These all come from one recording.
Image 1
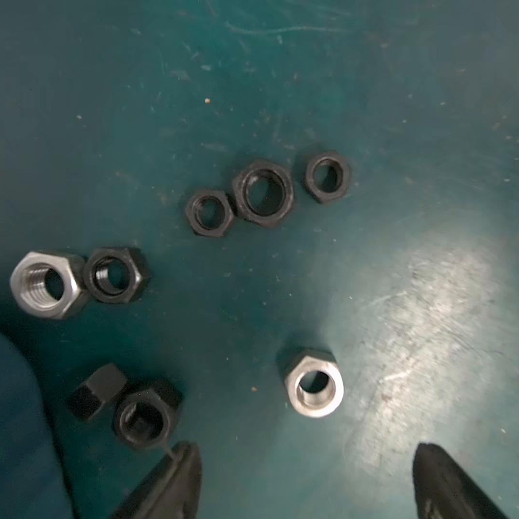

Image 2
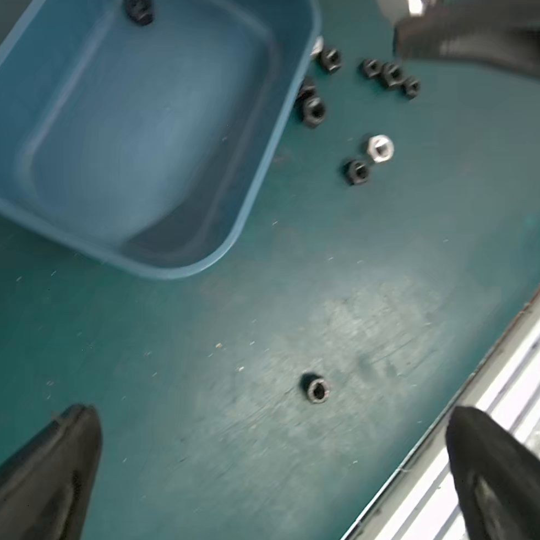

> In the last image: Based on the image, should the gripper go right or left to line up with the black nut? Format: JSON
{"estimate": "left"}
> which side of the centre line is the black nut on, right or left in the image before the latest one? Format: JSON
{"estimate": "left"}
